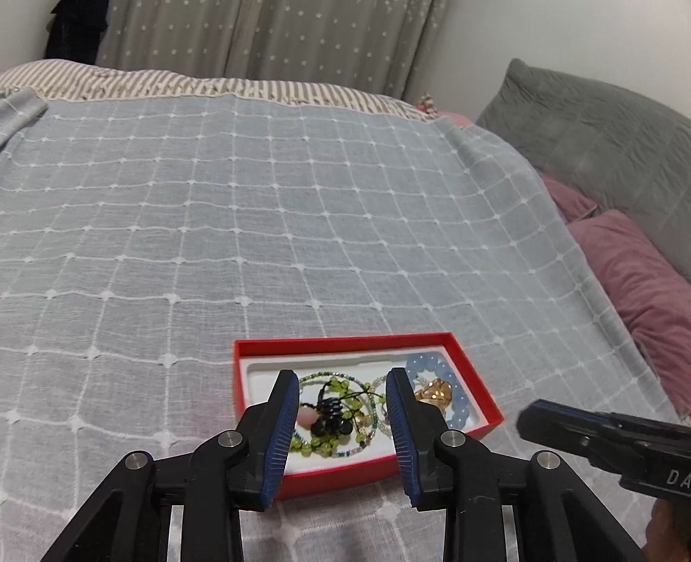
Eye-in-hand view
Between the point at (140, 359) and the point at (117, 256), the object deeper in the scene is the point at (117, 256).
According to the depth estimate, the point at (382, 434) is 7.6 inches from the camera.
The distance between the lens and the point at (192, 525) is 1.8 inches.
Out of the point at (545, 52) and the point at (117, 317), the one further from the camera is the point at (545, 52).
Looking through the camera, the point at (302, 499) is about 6.8 inches away.
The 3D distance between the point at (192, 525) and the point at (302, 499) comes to 6.1 inches.
